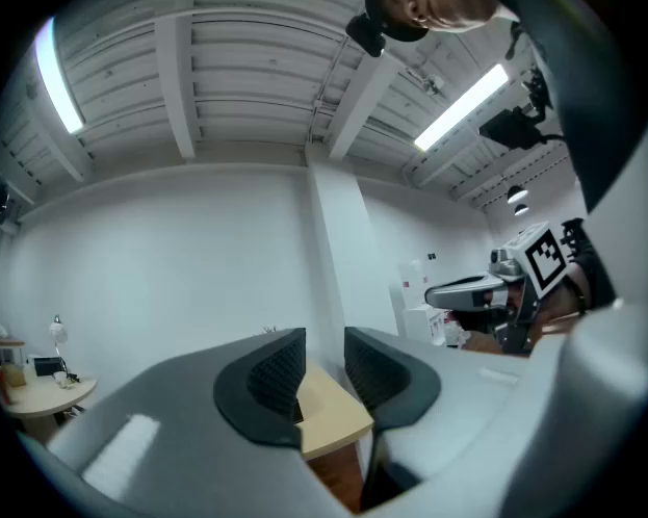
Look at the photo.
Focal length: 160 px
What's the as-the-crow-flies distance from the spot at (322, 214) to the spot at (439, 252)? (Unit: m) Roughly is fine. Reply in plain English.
approx 2.2 m

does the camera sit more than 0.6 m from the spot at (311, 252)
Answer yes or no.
Yes

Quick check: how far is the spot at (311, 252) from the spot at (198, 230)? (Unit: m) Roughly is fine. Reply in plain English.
1.1 m or so.

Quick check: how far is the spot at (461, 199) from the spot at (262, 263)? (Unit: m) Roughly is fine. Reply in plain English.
~5.3 m

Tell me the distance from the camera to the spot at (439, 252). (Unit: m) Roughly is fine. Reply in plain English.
2.4 m, roughly.

